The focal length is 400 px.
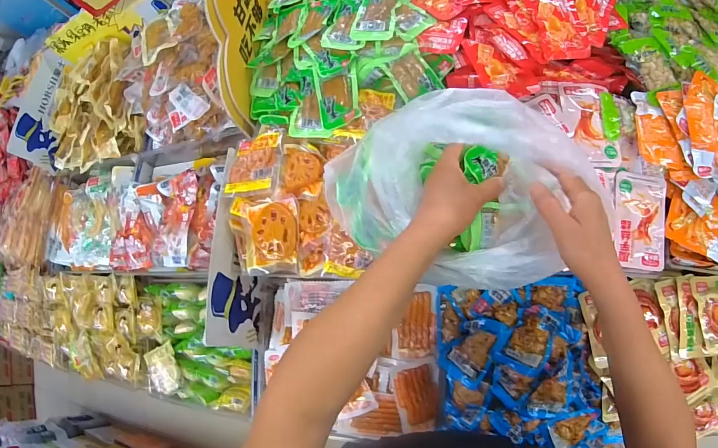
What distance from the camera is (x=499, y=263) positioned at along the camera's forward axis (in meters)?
0.390

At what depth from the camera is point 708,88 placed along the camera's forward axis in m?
0.366

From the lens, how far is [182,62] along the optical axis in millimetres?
613

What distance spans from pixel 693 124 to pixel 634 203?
0.473ft

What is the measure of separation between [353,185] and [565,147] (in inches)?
9.49

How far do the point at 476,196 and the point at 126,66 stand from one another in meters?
0.728

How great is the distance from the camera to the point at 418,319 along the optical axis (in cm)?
55.5

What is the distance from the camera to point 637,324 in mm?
282

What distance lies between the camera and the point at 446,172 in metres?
0.400

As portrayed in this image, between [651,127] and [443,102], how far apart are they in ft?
0.955

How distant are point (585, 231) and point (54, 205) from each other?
1085 millimetres

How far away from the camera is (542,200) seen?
13.44 inches

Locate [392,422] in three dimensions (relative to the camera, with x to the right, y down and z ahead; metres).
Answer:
(0.044, 0.291, 0.532)

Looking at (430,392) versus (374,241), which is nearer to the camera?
(374,241)

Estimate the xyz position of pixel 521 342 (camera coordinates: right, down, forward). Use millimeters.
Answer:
(213, 152, 475)

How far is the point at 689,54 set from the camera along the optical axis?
383 millimetres

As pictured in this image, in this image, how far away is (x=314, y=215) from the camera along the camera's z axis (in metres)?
0.526

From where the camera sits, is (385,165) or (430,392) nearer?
(385,165)

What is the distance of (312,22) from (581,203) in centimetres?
44.8

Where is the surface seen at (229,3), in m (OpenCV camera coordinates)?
(-0.200, -0.334, 0.507)
